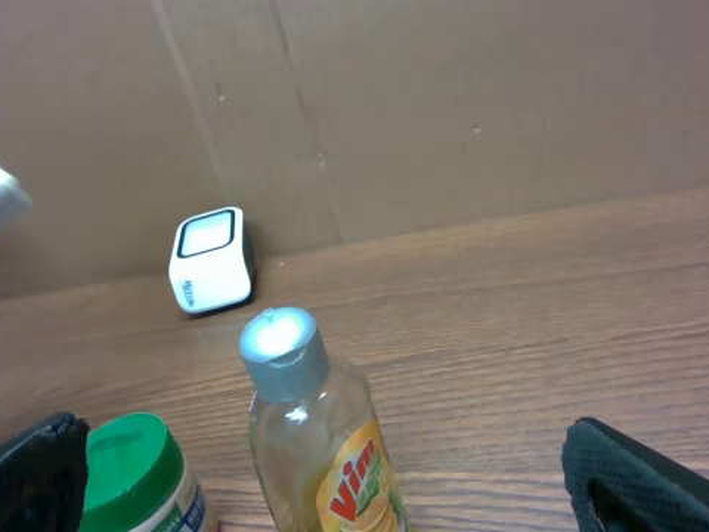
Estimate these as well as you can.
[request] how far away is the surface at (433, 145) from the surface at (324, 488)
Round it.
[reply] 46cm
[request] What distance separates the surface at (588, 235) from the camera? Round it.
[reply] 51cm
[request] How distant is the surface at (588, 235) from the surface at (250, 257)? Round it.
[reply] 39cm
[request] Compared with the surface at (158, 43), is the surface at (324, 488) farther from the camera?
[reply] no
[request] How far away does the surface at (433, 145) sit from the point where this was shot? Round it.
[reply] 57cm
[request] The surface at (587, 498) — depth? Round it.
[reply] 9cm
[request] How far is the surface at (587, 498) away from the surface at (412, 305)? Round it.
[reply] 39cm
